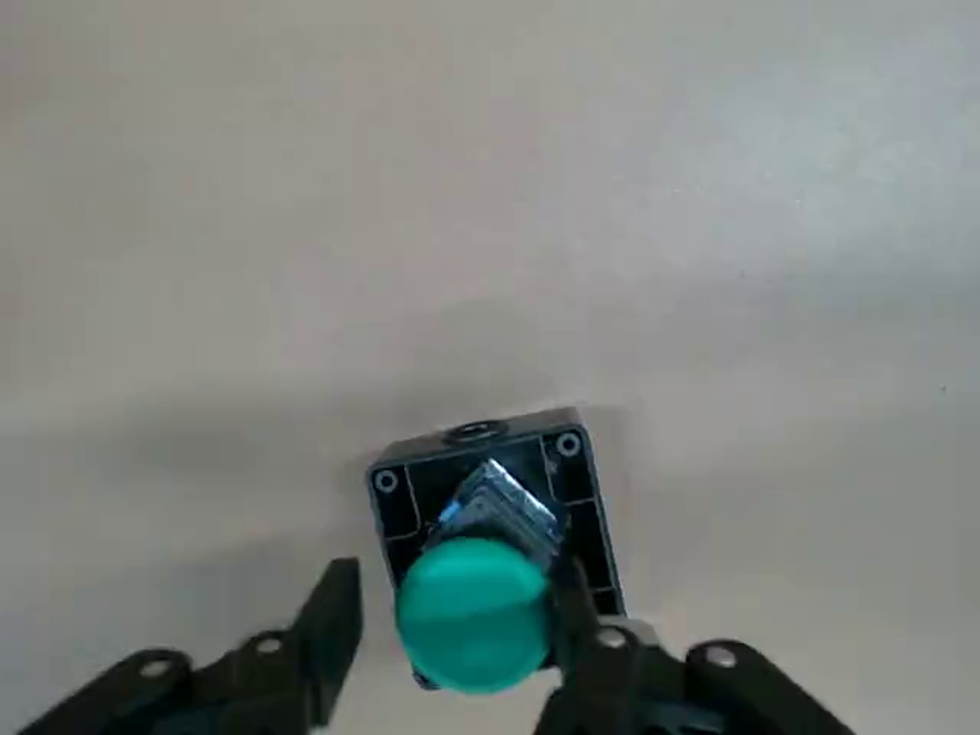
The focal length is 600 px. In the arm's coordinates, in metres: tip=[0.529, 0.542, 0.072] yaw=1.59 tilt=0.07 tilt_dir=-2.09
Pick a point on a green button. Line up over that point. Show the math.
Green button: at (473, 614)
Where the gripper would land: (459, 577)
Gap right in the image ≈ 0.006 m
Gap up in the image ≈ -0.002 m
Image right, in the arm's axes = (cos(yaw), sin(yaw)) = (cos(1.59), sin(1.59)) = (-0.019, 1.000)
Image up, in the arm's axes = (-sin(yaw), cos(yaw)) = (-1.000, -0.019)
Move = gap right × image right + gap up × image up = 0.006 × (-0.019, 1.000) + (-0.002) × (-1.000, -0.019) = (0.002, 0.006) m
Goal = tip + move = (0.529, 0.542) + (0.002, 0.006) = (0.531, 0.548) m
Length of the move = √(0.002² + 0.006²) = 0.006 m
Lined up already (within 0.02 m)? 0.006 < 0.02, so yes
